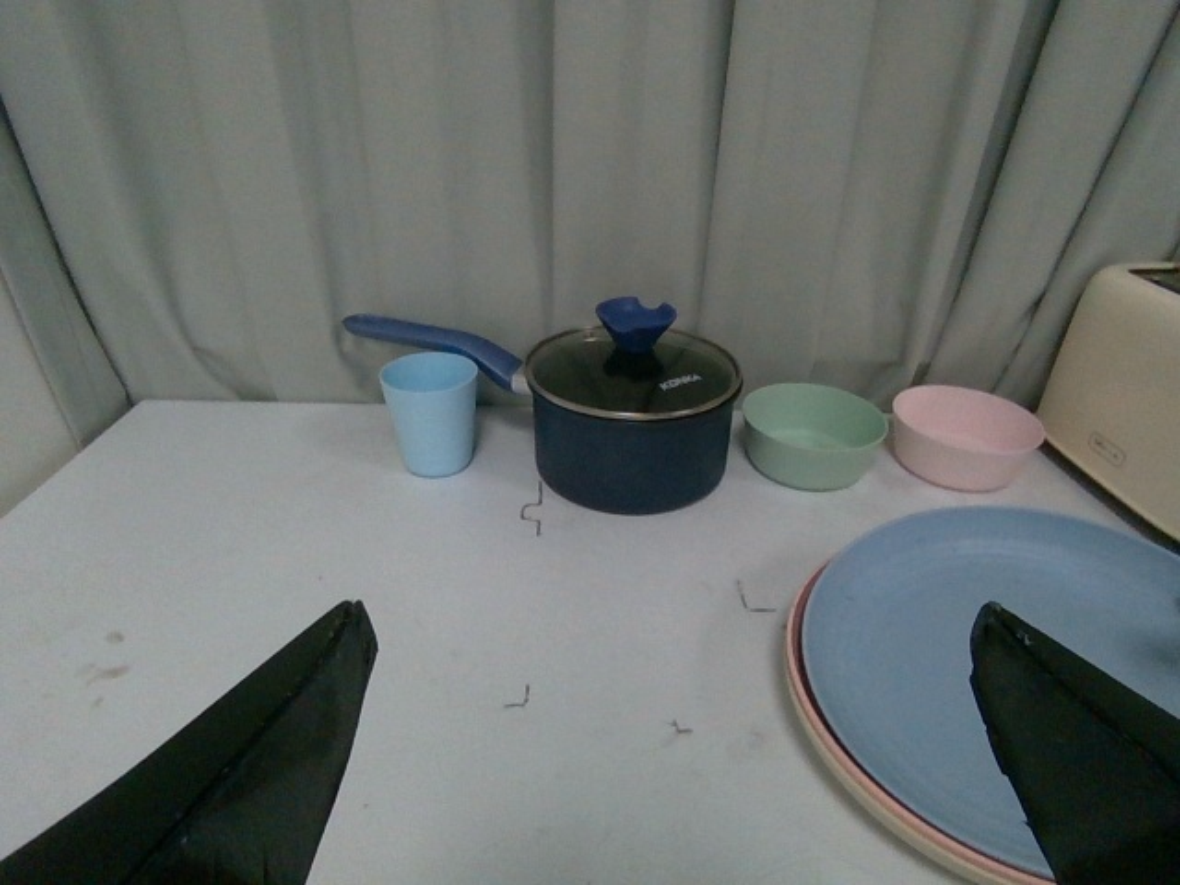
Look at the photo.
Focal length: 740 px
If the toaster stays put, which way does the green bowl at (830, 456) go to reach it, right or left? right
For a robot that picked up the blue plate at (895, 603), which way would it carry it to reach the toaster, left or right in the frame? right
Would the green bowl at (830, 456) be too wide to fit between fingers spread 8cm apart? yes
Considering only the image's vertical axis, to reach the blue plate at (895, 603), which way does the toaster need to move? down
